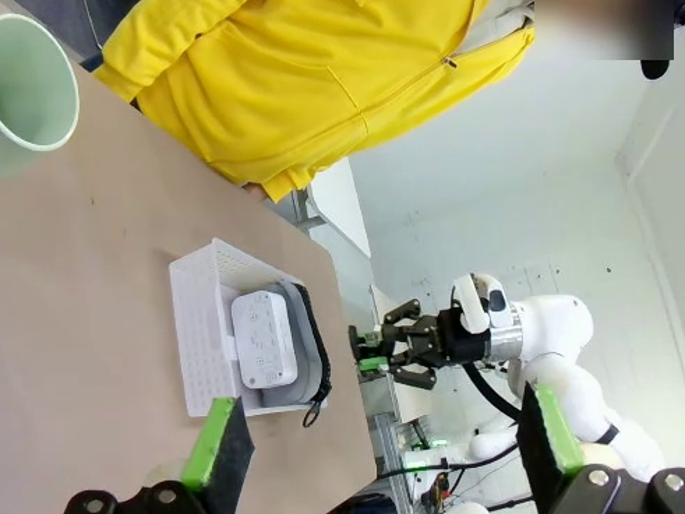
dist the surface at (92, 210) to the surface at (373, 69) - 17.4 inches.
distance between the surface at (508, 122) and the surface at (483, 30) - 105.5 inches.
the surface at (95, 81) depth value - 21.9 inches.
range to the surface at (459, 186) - 149.6 inches.
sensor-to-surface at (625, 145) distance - 134.8 inches.
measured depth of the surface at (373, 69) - 28.0 inches.
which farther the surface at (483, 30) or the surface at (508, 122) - The surface at (508, 122).
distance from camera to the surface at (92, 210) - 19.7 inches.
